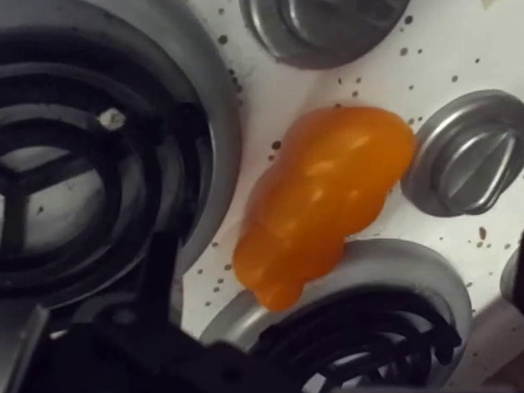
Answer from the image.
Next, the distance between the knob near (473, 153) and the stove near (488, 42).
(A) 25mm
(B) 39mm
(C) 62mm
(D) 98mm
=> (B)
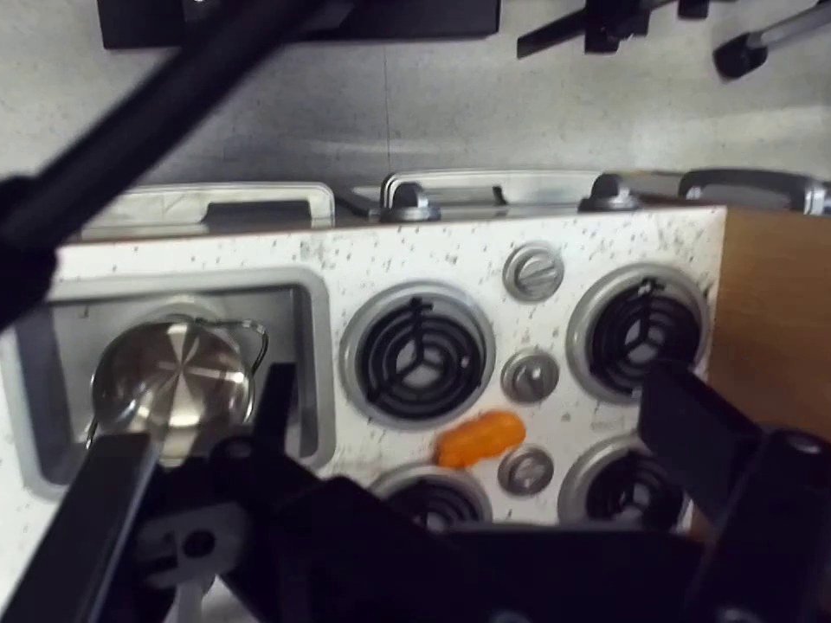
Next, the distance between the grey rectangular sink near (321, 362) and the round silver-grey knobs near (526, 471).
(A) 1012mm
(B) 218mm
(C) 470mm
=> (B)
